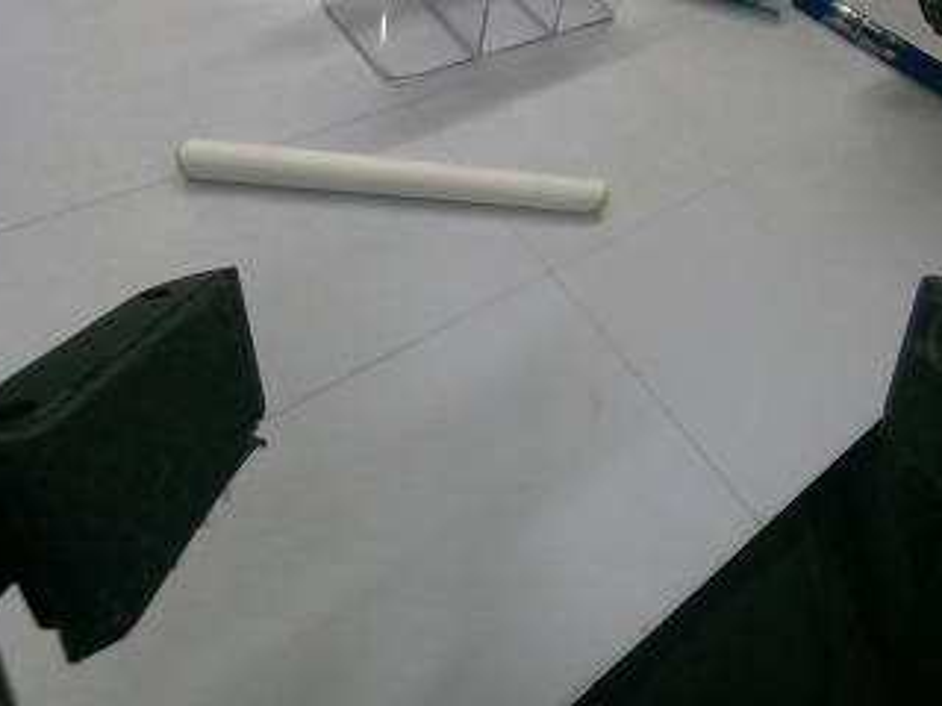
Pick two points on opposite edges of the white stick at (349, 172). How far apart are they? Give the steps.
Real span ~ 14.5 cm
Edges: (177, 157), (608, 196)
Apparent span = sqrt((608 - 177)**2 + (196 - 157)**2) = 433 px
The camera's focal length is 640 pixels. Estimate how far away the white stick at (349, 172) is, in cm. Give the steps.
Depth = focal length * real span / apparent span = 640 * 14.5 / 433 = 21.4 cm
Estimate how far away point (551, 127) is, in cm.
26.0
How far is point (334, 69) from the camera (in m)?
0.249
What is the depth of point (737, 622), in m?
0.179
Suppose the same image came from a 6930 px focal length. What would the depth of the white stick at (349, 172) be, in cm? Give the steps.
Depth = focal length * real span / apparent span = 6930 * 14.5 / 433 = 232.1 cm
